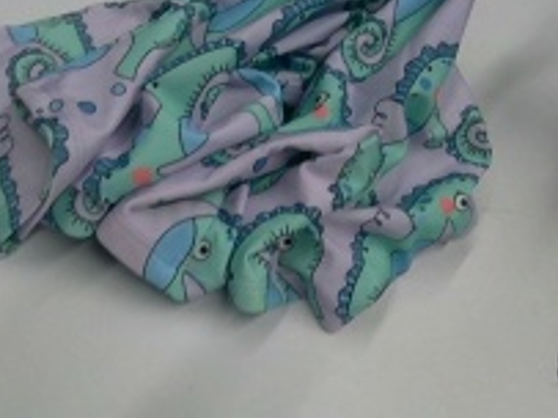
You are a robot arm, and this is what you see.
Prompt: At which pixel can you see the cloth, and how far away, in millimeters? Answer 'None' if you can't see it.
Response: (240, 158), 251 mm

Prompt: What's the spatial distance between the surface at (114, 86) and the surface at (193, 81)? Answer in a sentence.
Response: A straight line from the surface at (114, 86) to the surface at (193, 81) would be 35 mm long.

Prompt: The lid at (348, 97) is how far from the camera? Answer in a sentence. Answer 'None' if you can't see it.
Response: None

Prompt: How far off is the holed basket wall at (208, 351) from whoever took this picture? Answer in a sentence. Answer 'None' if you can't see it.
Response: None

